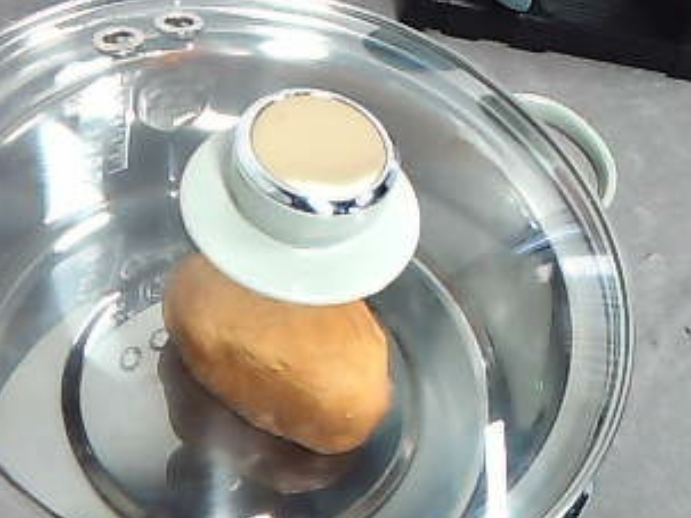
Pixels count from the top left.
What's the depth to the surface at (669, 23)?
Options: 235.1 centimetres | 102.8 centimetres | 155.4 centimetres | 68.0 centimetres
68.0 centimetres
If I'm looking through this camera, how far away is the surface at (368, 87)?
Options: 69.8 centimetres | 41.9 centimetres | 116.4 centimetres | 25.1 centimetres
41.9 centimetres
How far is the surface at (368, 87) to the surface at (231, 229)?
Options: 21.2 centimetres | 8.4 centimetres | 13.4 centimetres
13.4 centimetres
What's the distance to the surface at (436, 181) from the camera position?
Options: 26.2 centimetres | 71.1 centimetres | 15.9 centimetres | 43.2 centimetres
43.2 centimetres
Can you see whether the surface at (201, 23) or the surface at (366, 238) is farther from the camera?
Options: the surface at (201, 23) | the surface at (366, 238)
the surface at (201, 23)
